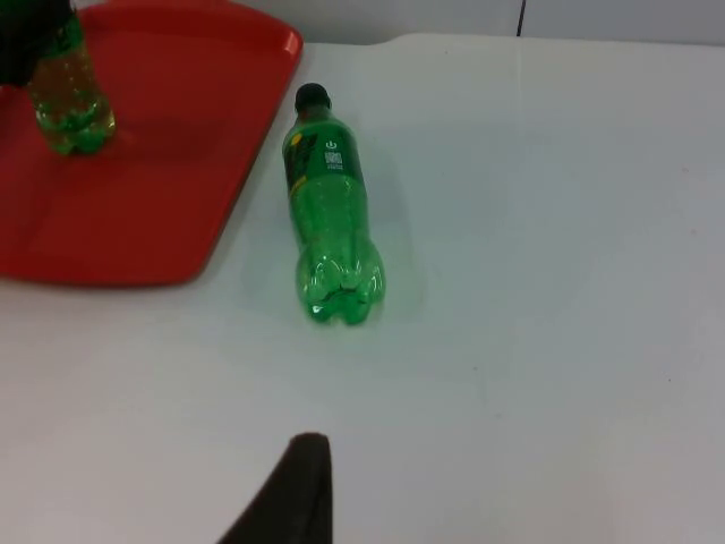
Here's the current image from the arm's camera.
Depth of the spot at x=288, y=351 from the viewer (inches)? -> Its depth is about 18.6in.
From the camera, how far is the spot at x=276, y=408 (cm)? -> The spot at x=276, y=408 sits about 44.4cm away.
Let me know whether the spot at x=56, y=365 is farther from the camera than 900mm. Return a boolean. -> False
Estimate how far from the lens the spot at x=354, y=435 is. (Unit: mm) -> Around 431mm.
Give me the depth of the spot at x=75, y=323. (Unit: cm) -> Estimated at 49.1cm.
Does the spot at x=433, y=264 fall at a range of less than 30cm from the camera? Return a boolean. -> False
